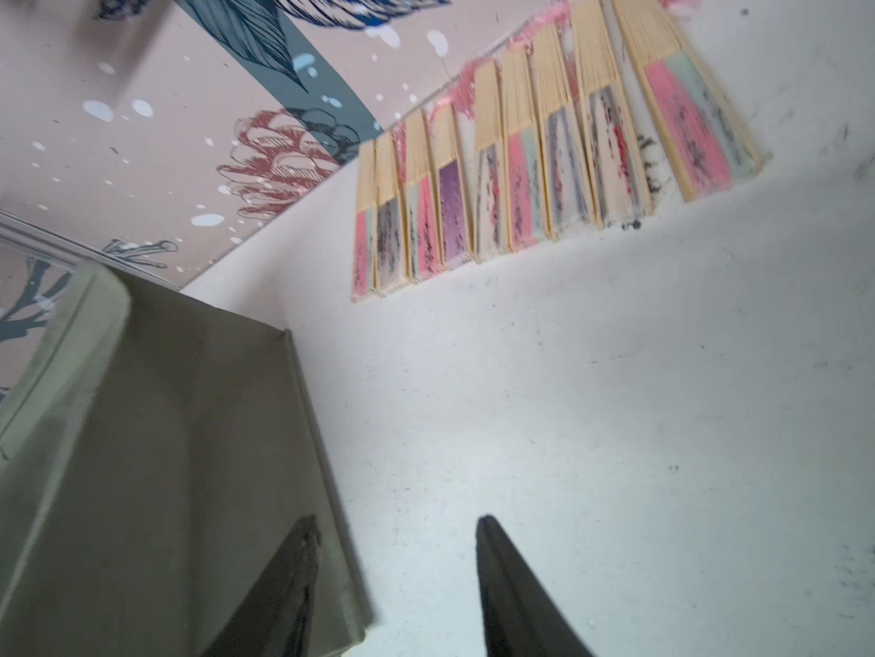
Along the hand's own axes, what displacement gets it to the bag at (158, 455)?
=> Left 175 mm; down 113 mm; forward 138 mm
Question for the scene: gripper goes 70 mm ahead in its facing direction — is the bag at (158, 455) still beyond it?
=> Yep
